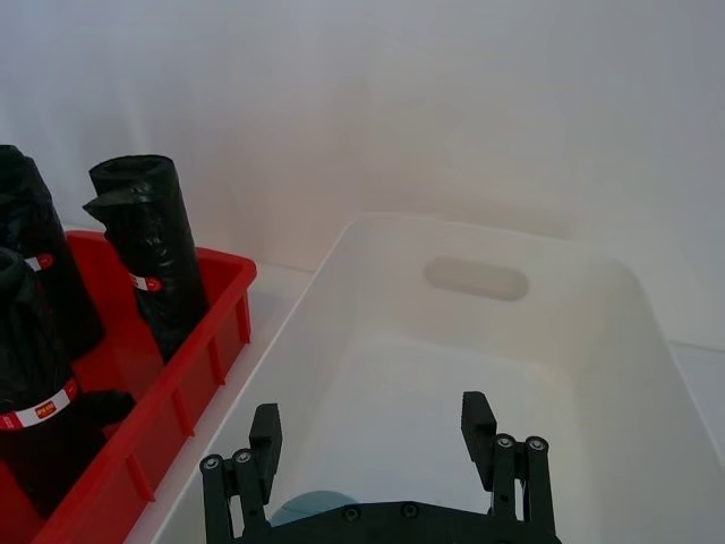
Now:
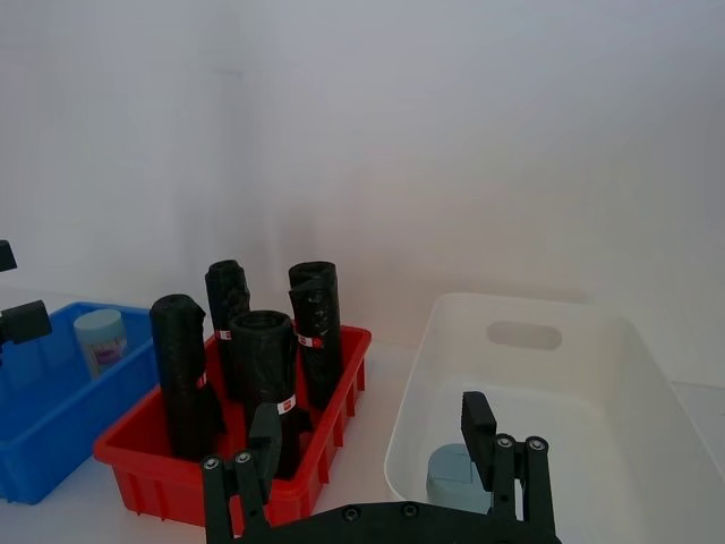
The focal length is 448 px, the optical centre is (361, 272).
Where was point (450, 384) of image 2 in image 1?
[368, 340]
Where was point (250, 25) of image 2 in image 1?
out of view
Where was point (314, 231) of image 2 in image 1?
[189, 108]
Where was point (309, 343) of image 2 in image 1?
[143, 286]
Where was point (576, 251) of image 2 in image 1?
[566, 156]
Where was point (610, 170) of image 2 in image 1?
[643, 22]
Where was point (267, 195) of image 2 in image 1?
[114, 46]
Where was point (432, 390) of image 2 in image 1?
[338, 351]
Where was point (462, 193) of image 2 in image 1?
[404, 53]
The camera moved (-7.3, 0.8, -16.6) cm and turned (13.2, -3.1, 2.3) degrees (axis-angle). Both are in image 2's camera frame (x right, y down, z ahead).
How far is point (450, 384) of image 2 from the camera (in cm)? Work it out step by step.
In image 1: (368, 340)
Lens distortion: small
Without the rotation = (368, 340) rotated by (-13.2, 3.1, -2.3) degrees = (399, 451)
Parallax in y = 451 - 384 = 67 px
Pixels from centre = 451 - 272 = 179 px
Depth = (focal length * move down - pixels from centre * move ahead) / parallax = (448 * 0.8 - 179 * (-16.6)) / 67 = (358.4 - (-2971.4)) / 67 = 3329.8 / 67 = 49.7 cm
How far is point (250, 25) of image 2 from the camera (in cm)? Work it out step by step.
In image 1: out of view, so can't triangulate
Depth by eye ≈ 51.7 cm
